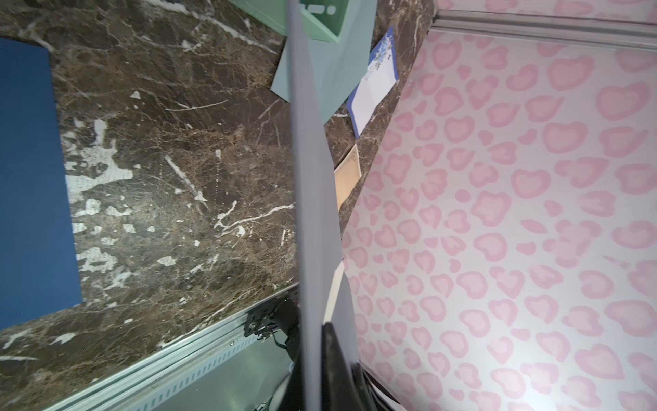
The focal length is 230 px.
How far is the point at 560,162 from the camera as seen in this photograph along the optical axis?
20.27 inches

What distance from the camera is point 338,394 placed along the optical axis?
6.1 cm

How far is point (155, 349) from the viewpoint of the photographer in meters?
0.345

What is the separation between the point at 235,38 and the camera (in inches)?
9.64

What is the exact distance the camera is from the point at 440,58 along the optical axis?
0.638 meters

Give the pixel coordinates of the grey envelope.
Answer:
(306, 178)

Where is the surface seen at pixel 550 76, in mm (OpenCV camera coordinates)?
(519, -270, 517)

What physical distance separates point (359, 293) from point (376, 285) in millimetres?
76

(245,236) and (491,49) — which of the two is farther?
(491,49)

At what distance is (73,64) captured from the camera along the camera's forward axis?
6.66 inches

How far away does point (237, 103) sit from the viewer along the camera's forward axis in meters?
0.277

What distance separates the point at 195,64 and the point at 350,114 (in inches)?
11.37

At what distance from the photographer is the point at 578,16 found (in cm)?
46.1

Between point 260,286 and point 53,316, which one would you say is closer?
point 53,316

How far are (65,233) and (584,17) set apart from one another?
0.882 meters

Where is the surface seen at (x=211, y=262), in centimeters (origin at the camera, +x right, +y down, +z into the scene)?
(-16.8, 8.4, 35.6)

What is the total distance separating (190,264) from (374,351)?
0.717 metres
